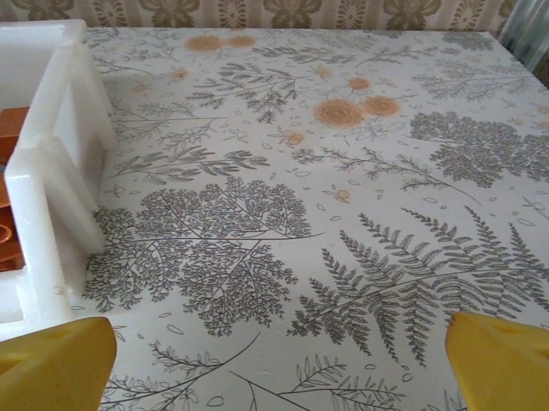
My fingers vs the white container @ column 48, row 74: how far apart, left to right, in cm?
About 11.6 cm to the left, I think.

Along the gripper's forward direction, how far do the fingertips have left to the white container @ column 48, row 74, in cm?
11.1 cm from the fingertips.

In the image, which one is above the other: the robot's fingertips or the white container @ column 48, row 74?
The white container @ column 48, row 74 appears above the robot's fingertips in the image.

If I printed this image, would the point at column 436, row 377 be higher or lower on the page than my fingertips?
The point at column 436, row 377 is lower in the image.

